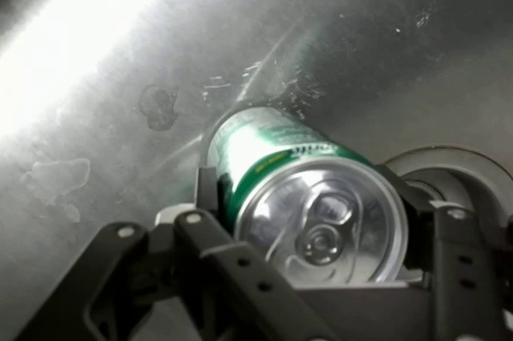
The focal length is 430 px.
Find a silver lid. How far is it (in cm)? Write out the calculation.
Position in the image: (320, 219)
Endpoints: (236, 225), (405, 216)
Apparent span = sqrt((405 - 236)^2 + (225 - 216)^2) = 169 px
Actual span: about 5.3 cm
Distance = focal length * actual span / apparent span = 430 * 5.3 / 169 = 13.5 cm
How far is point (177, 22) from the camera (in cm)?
21.3
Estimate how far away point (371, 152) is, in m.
0.233
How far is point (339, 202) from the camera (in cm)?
13.7
